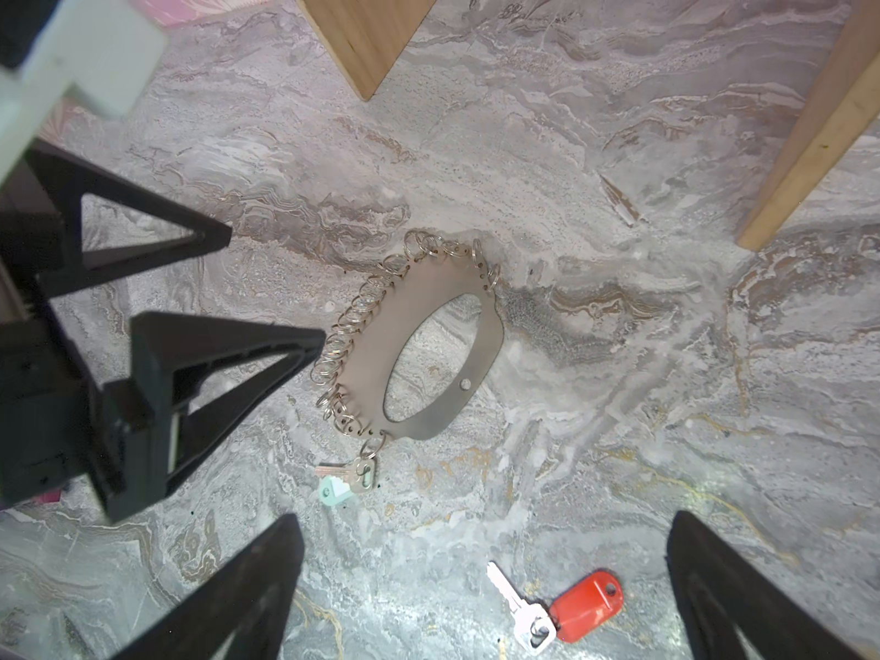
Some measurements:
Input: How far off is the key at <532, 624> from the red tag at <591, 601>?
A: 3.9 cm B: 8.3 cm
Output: A
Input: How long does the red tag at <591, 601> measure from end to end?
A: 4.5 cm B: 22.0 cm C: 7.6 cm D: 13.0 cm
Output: A
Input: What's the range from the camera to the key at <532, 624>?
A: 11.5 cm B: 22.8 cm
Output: B
